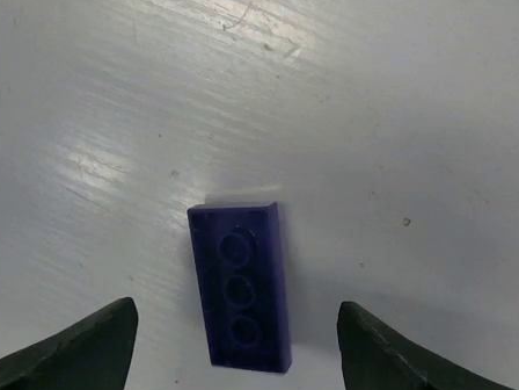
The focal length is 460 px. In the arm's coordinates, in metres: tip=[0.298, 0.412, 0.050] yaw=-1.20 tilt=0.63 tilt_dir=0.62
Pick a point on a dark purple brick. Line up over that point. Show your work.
Dark purple brick: pixel (242, 286)
Where the gripper would land: (245, 293)
Gap right in the picture ~ -0.001 m
Gap up in the picture ~ 0.003 m
Picture right, in the arm's axes = (cos(yaw), sin(yaw)) = (cos(-1.20), sin(-1.20)) = (0.362, -0.932)
Picture up, in the arm's axes = (-sin(yaw), cos(yaw)) = (0.932, 0.362)
Move = gap right * picture right + gap up * picture up = -0.001 * (0.362, -0.932) + 0.003 * (0.932, 0.362) = (0.002, 0.002) m
Goal = tip + move = (0.298, 0.412) + (0.002, 0.002) = (0.300, 0.414) m
Distance to move = sqrt(0.002**2 + 0.002**2) = 0.003 m
Lined up before the move (within 0.02 m)? 0.003 < 0.02, so yes
